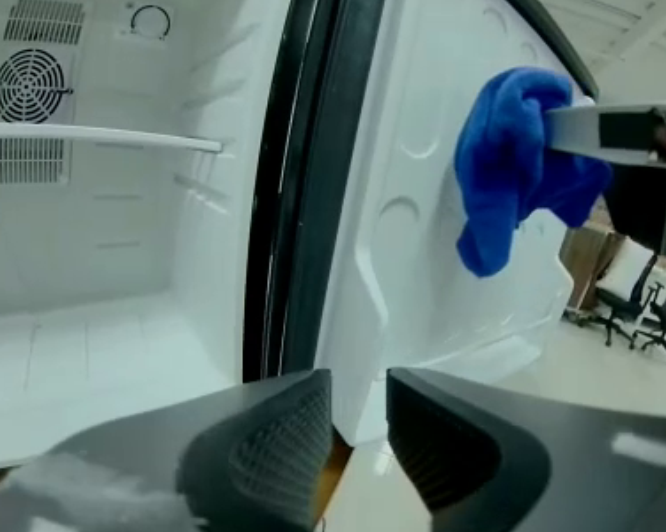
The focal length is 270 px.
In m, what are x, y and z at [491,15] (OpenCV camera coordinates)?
(0.131, -0.208, 0.144)

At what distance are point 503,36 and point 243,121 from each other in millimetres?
235

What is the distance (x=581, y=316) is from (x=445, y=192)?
3606mm

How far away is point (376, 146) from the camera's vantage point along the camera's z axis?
0.140 metres

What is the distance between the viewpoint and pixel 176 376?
0.237 meters

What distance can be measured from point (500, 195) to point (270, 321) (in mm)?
173

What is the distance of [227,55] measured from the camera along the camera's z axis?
16.6cm

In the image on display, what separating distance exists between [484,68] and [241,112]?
0.647 ft

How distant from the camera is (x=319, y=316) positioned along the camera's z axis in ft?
0.612

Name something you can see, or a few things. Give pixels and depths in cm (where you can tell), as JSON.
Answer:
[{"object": "white shelf rail", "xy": [6, 133]}, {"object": "round fan vent", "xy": [30, 89]}, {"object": "cloth", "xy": [505, 171], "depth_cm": 13.7}, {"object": "door", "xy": [388, 234], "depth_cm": 19.5}]

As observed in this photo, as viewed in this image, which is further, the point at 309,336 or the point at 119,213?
the point at 119,213

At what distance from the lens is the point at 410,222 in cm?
19.8

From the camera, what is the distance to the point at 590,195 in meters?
0.127

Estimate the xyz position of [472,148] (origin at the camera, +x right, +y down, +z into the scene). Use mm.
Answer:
(84, -70, 139)

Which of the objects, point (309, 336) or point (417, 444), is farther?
point (309, 336)

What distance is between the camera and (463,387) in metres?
0.086

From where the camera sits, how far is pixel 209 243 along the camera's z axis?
0.720 feet
